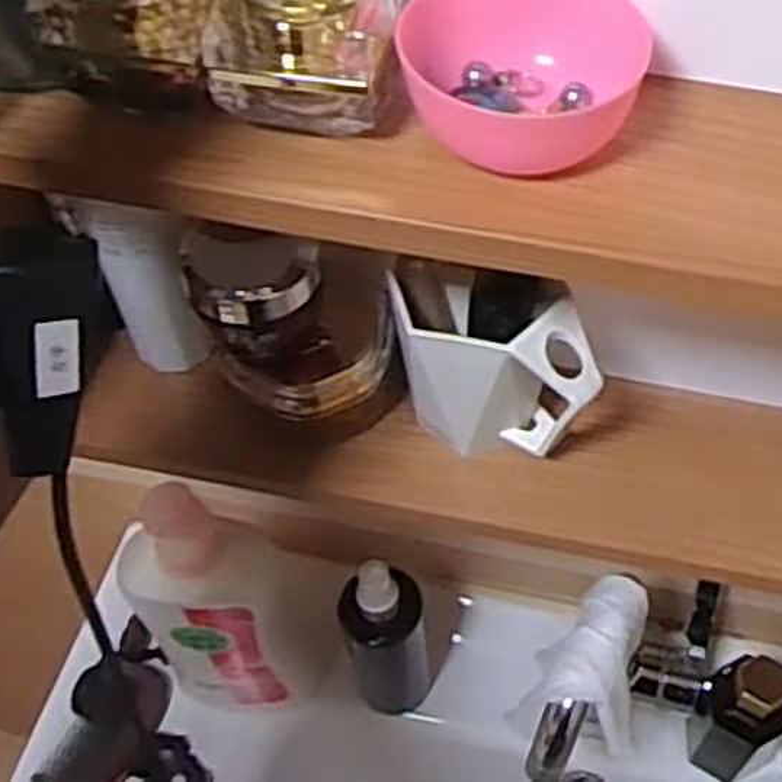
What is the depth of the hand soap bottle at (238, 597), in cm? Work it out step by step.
Endpoints: (120, 548), (328, 666)
True span ≈ 16.5 cm
Span in the image = sqrt((328 - 120)^2 + (666 - 548)^2) = 239 px
Focal length ≈ 1030 px
Depth = focal length * true span / span in the image = 1030 * 16.5 / 239 = 71.1 cm
